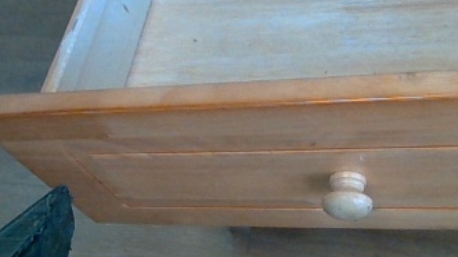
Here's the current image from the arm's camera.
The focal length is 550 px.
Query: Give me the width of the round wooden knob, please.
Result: About 0.8 inches.
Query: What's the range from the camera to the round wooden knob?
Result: About 10.4 inches.
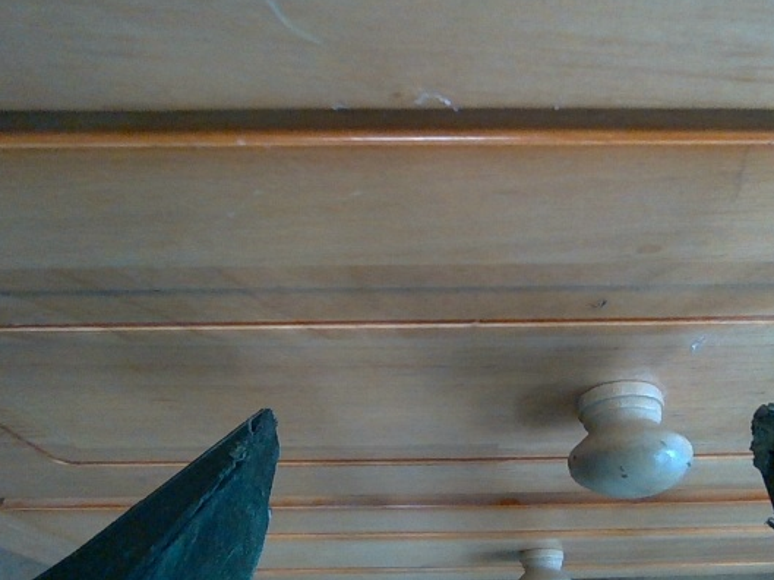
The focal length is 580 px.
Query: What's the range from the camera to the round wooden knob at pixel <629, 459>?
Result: About 4.4 inches.
